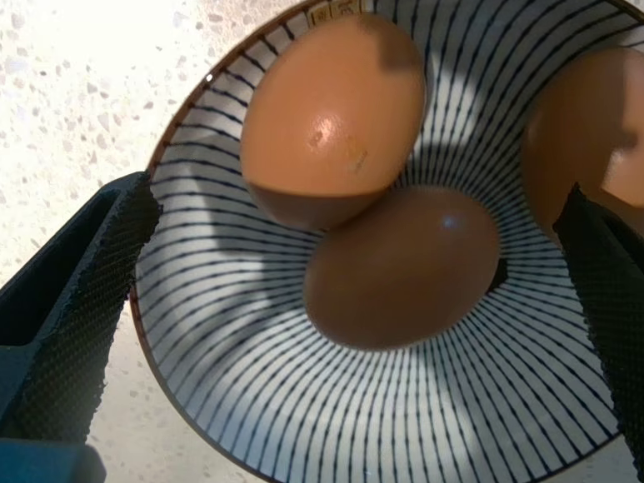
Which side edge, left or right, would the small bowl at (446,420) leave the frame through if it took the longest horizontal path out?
left
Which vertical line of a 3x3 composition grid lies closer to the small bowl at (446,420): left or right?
right
